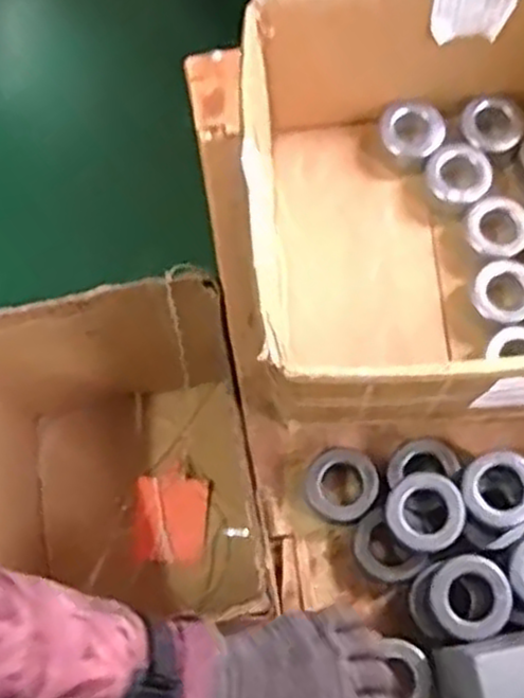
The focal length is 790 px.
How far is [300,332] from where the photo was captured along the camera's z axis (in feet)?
2.505

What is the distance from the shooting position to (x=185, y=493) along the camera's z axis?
3.210ft

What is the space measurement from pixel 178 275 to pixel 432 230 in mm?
246

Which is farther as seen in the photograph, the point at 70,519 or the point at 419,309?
the point at 70,519

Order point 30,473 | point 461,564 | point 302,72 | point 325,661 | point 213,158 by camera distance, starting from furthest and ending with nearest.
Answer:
point 30,473 > point 213,158 > point 302,72 > point 461,564 > point 325,661

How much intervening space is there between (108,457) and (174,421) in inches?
3.74

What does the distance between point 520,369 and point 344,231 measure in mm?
276

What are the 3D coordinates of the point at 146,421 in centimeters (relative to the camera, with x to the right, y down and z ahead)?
(-14.6, 9.2, 103.3)

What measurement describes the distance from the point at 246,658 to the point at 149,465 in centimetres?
51.2

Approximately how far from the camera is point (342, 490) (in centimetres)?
68.0

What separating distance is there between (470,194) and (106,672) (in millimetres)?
504

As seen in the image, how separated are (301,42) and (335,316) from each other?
24.6 centimetres

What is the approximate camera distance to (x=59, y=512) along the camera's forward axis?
1.030 meters

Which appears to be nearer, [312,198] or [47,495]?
[312,198]

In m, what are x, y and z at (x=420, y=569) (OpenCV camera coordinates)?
(0.127, 0.177, 0.630)

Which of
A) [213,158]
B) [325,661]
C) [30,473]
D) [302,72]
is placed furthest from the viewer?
[30,473]

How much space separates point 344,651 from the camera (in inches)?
21.08

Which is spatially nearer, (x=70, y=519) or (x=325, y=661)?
(x=325, y=661)

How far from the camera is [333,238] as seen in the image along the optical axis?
0.760 metres

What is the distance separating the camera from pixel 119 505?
101.8 centimetres

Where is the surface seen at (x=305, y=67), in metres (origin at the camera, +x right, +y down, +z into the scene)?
(0.039, -0.252, 0.708)

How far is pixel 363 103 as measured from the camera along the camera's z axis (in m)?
0.752

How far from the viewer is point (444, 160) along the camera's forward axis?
728mm
